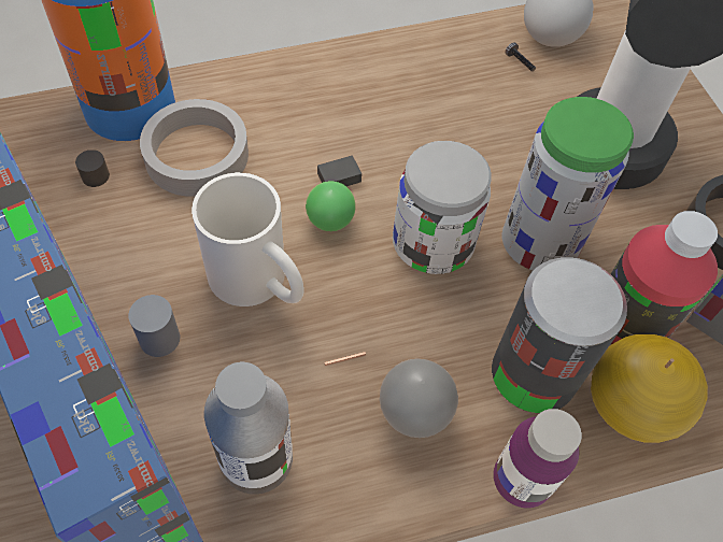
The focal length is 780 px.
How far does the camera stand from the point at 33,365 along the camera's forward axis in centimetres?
38.8

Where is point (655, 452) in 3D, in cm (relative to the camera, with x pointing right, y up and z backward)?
(21.6, -13.4, -58.6)

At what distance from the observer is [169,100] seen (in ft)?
2.383

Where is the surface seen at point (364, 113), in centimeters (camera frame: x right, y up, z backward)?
(0.2, 15.2, -75.3)

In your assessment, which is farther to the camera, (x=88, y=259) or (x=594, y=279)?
(x=88, y=259)

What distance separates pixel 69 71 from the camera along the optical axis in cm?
66.8

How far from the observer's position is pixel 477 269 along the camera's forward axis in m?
0.664

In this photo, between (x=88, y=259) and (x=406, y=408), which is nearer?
(x=406, y=408)

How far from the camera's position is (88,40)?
61.9cm

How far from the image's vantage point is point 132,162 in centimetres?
70.9

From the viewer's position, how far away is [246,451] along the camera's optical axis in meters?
0.476

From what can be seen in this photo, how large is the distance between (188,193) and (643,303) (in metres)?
0.386

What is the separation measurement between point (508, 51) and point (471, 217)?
275mm

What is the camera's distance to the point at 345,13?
184.6 centimetres

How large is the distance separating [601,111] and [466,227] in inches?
5.00

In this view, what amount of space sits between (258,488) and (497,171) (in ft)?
1.183

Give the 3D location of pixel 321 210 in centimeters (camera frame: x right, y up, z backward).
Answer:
(-3.4, 5.0, -64.6)

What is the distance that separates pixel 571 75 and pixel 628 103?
5.82 inches

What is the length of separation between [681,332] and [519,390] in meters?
0.161

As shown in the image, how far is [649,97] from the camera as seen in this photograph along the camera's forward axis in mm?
644
